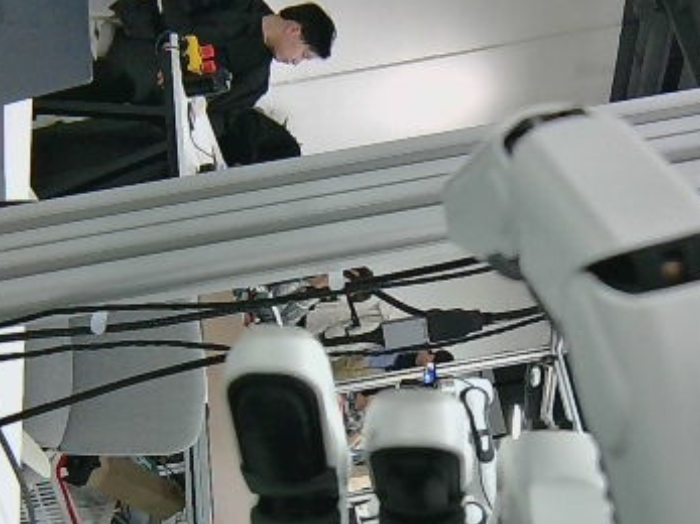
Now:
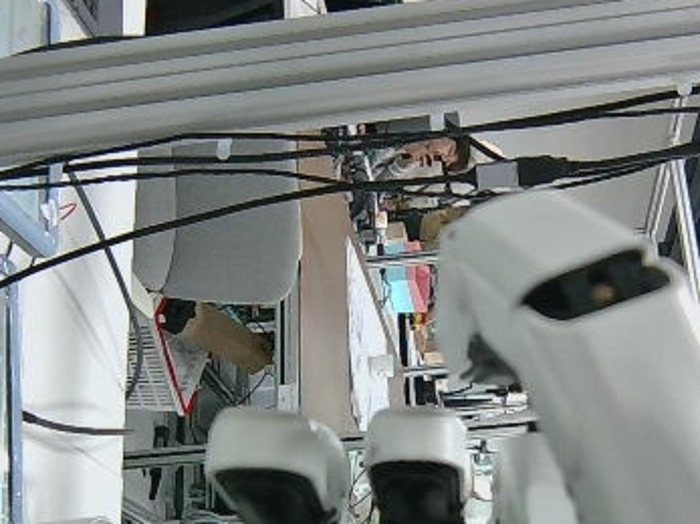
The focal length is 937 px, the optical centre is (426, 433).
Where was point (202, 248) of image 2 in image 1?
[102, 402]
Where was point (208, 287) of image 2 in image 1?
[111, 439]
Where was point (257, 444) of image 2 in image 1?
moved
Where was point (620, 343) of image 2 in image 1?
moved
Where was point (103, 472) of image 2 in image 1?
out of view
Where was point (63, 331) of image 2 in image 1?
out of view
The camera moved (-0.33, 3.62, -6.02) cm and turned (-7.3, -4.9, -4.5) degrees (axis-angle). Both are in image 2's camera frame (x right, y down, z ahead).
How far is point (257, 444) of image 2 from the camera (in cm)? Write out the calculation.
In image 1: it moved, so can't triangulate
Depth ≈ 16.0 cm
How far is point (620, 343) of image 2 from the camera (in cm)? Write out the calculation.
In image 1: it moved, so can't triangulate
Depth ≈ 11.4 cm
